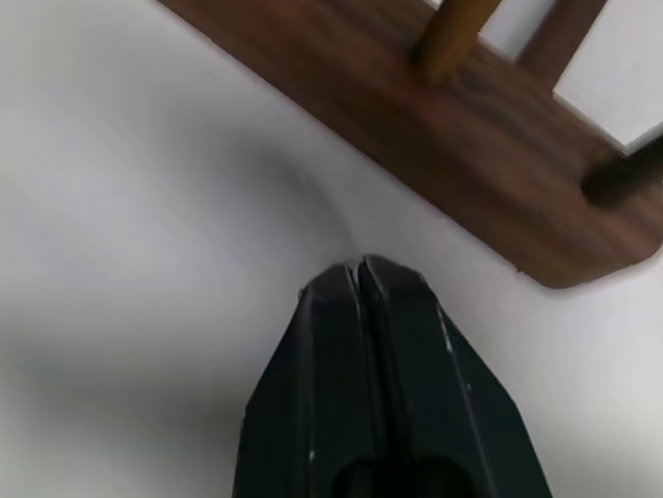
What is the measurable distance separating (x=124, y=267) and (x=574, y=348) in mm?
85

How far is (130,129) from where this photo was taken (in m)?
0.10

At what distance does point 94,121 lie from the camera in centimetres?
10.1

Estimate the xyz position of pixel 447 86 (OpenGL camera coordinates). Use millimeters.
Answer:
(19, 27, -98)

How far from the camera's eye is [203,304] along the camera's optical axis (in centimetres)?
9.8

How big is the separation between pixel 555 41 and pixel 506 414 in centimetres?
9.0

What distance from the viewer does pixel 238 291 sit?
0.329ft

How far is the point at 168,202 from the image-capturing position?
0.10m

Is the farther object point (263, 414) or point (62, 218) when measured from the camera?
point (62, 218)

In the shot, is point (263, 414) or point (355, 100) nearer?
point (263, 414)

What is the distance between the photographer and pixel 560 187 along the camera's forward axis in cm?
10.0

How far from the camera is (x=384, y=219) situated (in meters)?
0.11

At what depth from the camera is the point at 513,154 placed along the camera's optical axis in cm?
9.9

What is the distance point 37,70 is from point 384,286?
2.94 inches

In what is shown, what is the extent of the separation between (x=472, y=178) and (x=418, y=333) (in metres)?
0.04

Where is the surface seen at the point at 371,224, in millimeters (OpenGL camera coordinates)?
(7, 5, -110)

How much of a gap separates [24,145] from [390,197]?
67 mm

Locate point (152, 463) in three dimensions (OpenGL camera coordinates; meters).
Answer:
(-0.028, -0.033, -0.088)

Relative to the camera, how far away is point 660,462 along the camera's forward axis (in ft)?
0.36
